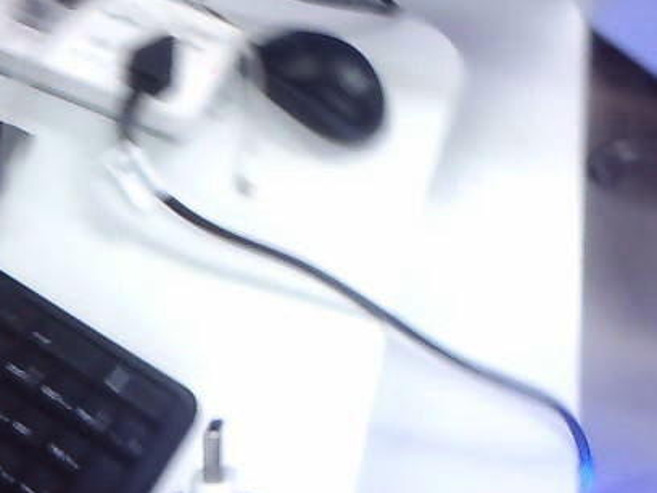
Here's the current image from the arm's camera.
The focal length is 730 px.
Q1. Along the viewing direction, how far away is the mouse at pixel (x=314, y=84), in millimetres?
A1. 469 millimetres

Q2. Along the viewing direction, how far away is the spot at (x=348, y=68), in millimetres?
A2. 475 millimetres

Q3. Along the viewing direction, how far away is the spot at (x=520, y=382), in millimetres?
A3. 463 millimetres

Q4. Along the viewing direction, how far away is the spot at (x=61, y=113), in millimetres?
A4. 446 millimetres

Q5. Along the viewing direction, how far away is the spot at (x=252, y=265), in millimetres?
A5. 415 millimetres

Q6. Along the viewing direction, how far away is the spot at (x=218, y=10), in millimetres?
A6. 523 millimetres

